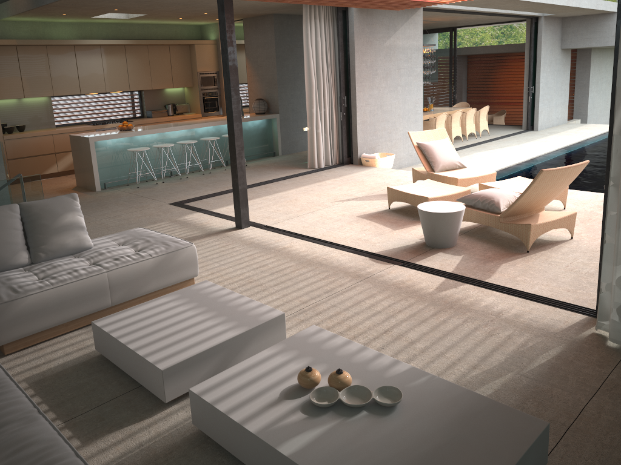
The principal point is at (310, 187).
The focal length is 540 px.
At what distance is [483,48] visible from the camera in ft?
59.2

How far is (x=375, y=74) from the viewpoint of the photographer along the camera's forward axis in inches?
401

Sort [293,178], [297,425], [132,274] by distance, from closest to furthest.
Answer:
[297,425], [132,274], [293,178]

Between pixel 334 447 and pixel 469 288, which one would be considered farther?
pixel 469 288

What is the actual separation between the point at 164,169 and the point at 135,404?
284 inches

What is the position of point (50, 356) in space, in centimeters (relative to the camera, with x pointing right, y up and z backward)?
(-174, -113, -358)

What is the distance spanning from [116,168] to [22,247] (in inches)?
204

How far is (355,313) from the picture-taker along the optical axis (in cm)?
399

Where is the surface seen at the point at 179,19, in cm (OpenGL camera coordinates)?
(-276, 354, -1127)

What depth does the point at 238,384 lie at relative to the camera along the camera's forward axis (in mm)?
2718

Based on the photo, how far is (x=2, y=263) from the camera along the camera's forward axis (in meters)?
4.07

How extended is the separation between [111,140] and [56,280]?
5.65 meters

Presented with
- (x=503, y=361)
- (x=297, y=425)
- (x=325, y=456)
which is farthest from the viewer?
(x=503, y=361)

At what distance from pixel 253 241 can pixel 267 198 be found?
207cm

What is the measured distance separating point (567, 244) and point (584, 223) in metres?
0.85

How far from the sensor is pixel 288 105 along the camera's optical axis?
11.6 m

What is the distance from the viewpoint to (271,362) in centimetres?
290

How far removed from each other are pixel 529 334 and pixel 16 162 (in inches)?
368

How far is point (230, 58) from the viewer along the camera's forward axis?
5889 mm

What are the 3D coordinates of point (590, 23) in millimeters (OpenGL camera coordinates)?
(8175, 4778, -15620)

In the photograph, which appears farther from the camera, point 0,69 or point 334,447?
point 0,69

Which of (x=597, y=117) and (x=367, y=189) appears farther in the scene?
(x=597, y=117)

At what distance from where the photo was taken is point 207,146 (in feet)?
33.3
